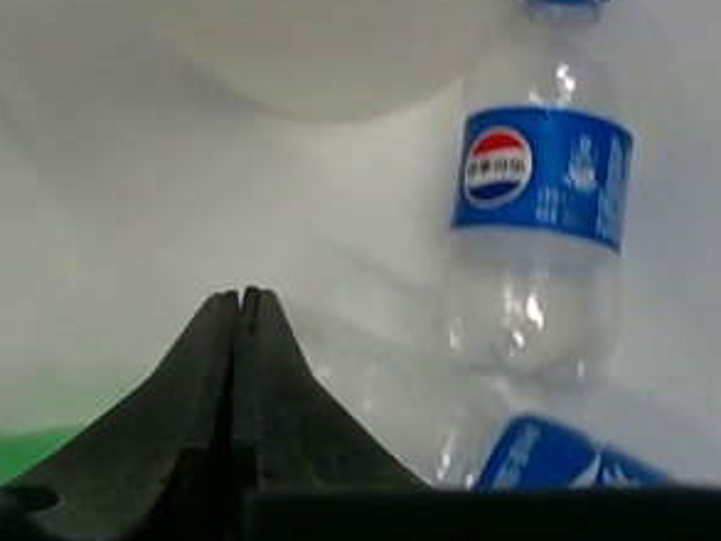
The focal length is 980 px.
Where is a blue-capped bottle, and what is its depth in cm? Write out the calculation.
Location: (532, 276)
Opposite edges: (464, 152), (629, 163)
Apparent size = √((629 - 464)² + (163 - 152)²) = 165 px
Actual size ≈ 5.6 cm
Distance from the camera = focal length × actual size / apparent size = 980 × 5.6 / 165 = 33.3 cm
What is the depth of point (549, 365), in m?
0.334
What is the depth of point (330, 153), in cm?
39.8
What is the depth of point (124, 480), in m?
0.079
